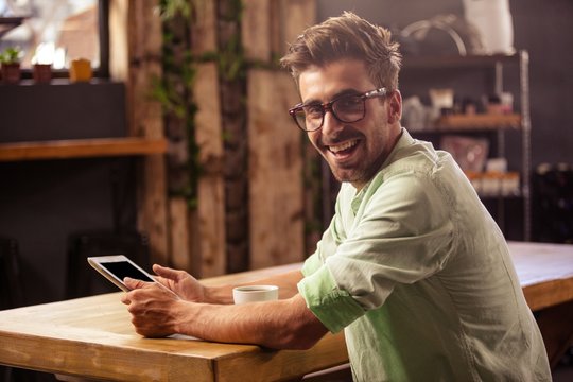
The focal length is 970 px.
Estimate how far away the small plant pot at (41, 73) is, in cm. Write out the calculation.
Endpoints: (42, 64), (42, 83)
True size ~ 10.8 cm
Size in the image = 83 - 64 = 19 px
Distance from the camera = focal length * true size / size in the image = 970 * 10.8 / 19 = 551.4 cm
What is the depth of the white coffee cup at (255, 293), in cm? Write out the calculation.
Endpoints: (232, 296), (278, 291)
True size ~ 11.5 cm
Size in the image = sqrt((278 - 232)**2 + (296 - 291)**2) = 46 px
Distance from the camera = focal length * true size / size in the image = 970 * 11.5 / 46 = 242.5 cm
